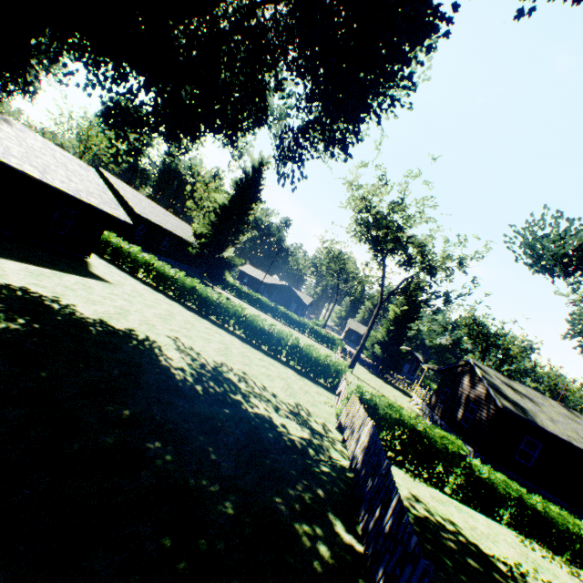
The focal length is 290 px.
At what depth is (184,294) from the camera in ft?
73.0

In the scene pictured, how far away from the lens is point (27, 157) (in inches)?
608

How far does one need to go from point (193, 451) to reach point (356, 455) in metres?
4.38

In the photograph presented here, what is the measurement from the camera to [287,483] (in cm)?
598

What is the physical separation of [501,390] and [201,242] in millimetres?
34377

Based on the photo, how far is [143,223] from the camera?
31.6 m

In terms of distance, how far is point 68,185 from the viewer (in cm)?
1678

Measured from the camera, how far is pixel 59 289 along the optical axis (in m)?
12.3

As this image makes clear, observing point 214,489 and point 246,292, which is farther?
point 246,292

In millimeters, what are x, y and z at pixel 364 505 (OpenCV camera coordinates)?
(1453, 4234, 5777)

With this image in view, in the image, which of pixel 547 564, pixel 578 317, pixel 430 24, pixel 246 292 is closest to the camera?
pixel 547 564

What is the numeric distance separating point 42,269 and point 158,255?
23.6 metres

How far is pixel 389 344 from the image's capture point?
42.7 meters

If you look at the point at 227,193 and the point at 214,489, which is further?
the point at 227,193

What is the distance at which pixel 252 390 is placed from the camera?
12.4 metres

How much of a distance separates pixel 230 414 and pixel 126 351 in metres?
4.42

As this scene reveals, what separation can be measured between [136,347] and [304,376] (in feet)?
38.2

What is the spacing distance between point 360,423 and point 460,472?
6.79m

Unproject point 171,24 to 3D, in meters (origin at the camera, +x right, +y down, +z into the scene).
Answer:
(-5.62, -12.53, 13.66)

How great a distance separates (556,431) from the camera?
17297 millimetres

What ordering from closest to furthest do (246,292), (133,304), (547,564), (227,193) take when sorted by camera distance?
(547,564)
(133,304)
(227,193)
(246,292)

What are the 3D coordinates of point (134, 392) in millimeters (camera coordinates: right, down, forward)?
(-4163, 2667, 7723)

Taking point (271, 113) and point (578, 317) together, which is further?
point (578, 317)
